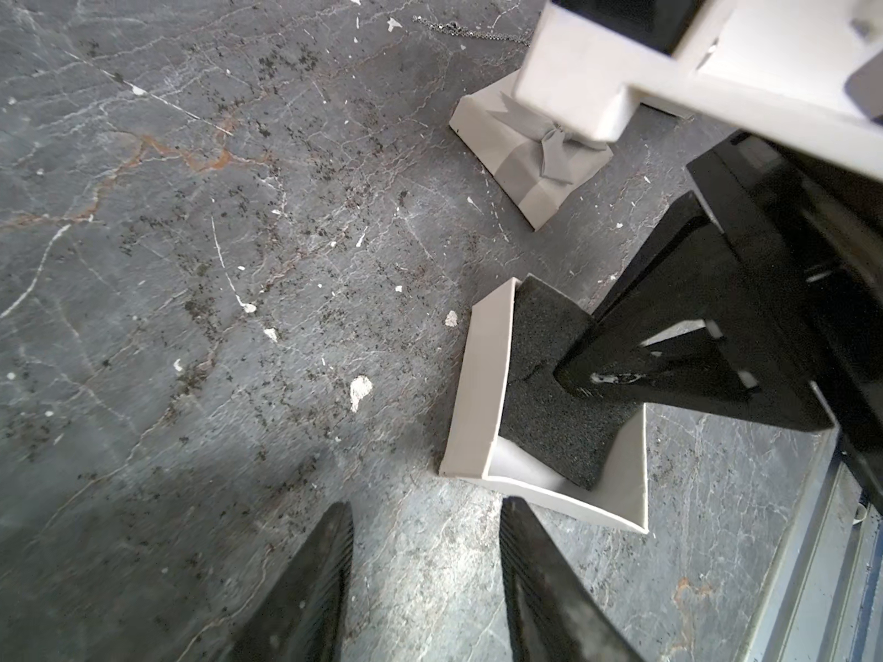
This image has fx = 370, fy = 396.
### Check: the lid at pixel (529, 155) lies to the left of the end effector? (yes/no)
no

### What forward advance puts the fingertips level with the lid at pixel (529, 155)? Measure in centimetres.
14

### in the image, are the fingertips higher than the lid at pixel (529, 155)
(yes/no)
no

